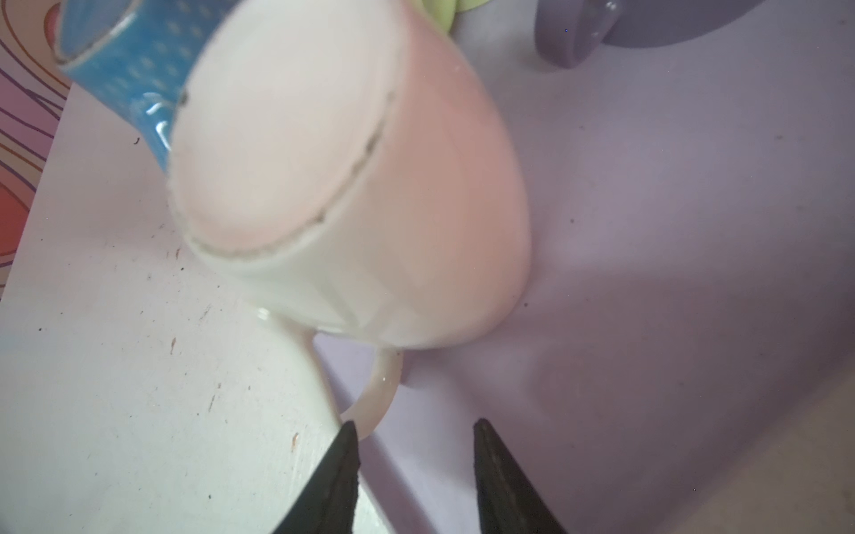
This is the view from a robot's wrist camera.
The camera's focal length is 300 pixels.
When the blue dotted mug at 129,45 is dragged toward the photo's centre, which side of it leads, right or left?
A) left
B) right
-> B)
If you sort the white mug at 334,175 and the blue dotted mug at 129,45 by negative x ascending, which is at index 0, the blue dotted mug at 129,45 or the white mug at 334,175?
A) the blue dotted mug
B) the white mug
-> B)
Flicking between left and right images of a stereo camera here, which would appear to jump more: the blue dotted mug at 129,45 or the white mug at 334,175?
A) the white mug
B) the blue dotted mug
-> A)
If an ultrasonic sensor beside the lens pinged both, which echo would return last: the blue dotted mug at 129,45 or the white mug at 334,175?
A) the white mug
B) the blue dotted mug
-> B)
